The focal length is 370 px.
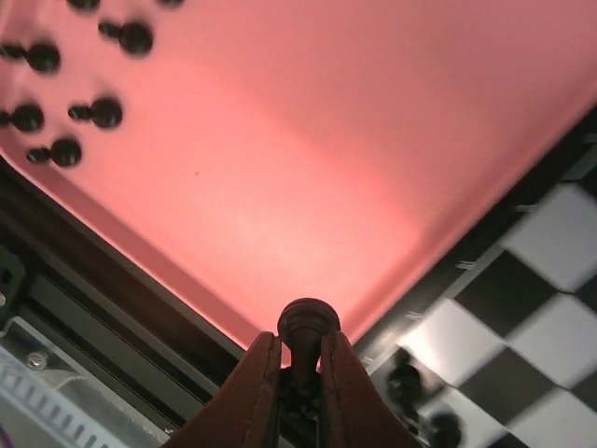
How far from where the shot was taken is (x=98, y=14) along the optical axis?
16.8cm

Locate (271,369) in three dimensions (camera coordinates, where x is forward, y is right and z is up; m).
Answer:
(0.072, -0.005, -0.029)

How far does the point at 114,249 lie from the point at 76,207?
0.035m

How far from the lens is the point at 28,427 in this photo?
25.9cm

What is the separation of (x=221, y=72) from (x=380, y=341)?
14.3 cm

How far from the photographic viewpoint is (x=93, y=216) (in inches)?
7.44

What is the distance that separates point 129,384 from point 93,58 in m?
0.190

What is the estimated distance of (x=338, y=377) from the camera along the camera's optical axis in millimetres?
67

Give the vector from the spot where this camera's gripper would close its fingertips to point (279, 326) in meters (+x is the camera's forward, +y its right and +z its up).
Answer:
(0.007, -0.007, 0.005)

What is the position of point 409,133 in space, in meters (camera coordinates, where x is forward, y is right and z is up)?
(0.155, 0.047, 0.038)

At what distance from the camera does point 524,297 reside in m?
0.150

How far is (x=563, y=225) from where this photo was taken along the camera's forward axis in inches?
5.54

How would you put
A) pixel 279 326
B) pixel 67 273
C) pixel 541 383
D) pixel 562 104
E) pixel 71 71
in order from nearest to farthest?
pixel 279 326
pixel 562 104
pixel 541 383
pixel 71 71
pixel 67 273

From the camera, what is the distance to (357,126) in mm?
159

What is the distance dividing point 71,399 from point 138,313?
88 millimetres

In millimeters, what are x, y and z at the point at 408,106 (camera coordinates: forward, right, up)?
(153, 46, 49)

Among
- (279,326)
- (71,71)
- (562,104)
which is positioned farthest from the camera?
(71,71)

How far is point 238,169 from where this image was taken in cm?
17.5

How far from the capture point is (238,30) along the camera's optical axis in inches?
6.23

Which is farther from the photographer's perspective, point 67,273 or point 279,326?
point 67,273

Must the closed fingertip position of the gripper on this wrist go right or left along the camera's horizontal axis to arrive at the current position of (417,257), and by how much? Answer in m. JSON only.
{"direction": "right", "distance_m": 0.052}

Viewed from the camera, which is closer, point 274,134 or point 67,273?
point 274,134

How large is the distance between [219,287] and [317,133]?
9.4 centimetres

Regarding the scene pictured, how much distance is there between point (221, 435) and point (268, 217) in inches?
5.15

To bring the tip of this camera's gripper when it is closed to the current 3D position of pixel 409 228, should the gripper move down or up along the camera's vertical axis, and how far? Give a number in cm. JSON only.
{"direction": "up", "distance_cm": 3.2}

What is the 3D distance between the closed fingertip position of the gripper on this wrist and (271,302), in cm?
9.6

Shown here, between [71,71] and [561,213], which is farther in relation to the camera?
[71,71]
